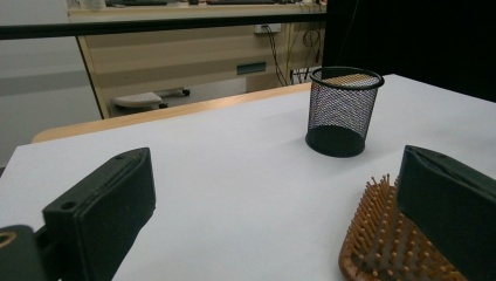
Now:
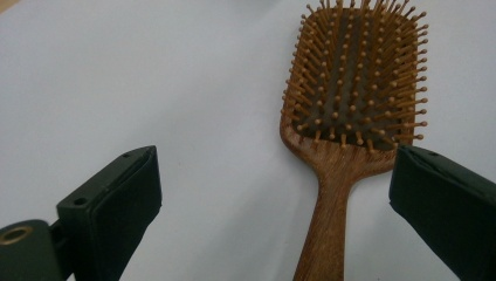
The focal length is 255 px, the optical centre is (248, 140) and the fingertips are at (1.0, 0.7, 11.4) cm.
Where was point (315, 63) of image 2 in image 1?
[378, 211]
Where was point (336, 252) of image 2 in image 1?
out of view
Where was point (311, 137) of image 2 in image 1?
[368, 273]
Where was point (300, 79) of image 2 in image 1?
[364, 219]
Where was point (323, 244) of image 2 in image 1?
out of view
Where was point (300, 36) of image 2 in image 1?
[365, 194]
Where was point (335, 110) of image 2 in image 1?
[394, 251]
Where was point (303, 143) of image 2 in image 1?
[359, 276]
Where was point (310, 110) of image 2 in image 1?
[370, 247]
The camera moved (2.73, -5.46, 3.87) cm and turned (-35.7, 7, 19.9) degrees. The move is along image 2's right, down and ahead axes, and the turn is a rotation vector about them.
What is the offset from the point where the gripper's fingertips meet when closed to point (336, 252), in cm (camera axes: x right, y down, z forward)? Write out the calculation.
Same point in image 1: out of view, so can't triangulate
Estimated depth ≈ 13.5 cm
Right of the camera = (x − centre x) × depth ÷ focal length = (336 − 248) × 13.5 ÷ 255 = 4.7 cm
Down from the camera = (y − centre y) × depth ÷ focal length = (252 − 140) × 13.5 ÷ 255 = 5.9 cm
From the fingertips = (right, down, depth) − fingertips = (4.7, 5.9, 13.5) − (1.0, 0.7, 11.4) = (3.7, 5.2, 2.1) cm
Between the fingers? no
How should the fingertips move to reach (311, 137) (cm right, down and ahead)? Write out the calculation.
Same point in image 1: (368, 273)
Lens distortion: small
Without the rotation = (368, 273) rotated by (35.7, -7, -19.9) degrees = (333, 67)
Parallax in y = 67 − 137 = -70 px
Pixels from centre = 67 − 140 = -73 px
Depth = (focal length × move down − pixels from centre × move ahead) ÷ parallax = (255 × (-5.46) − (-73) × 3.87) ÷ (-70) = (-1392.3 − (-282.51)) ÷ (-70) = -1109.79 ÷ (-70) = 15.9 cm
Right of the camera = (x − centre x) × depth ÷ focal length = (311 − 248) × 15.9 ÷ 255 = 3.9 cm
Down from the camera = (y − centre y) × depth ÷ focal length = (137 − 140) × 15.9 ÷ 255 = -0.2 cm
From the fingertips = (right, down, depth) − fingertips = (3.9, -0.2, 15.9) − (1.0, 0.7, 11.4) = (2.9, -0.9, 4.5) cm
Between the fingers? no
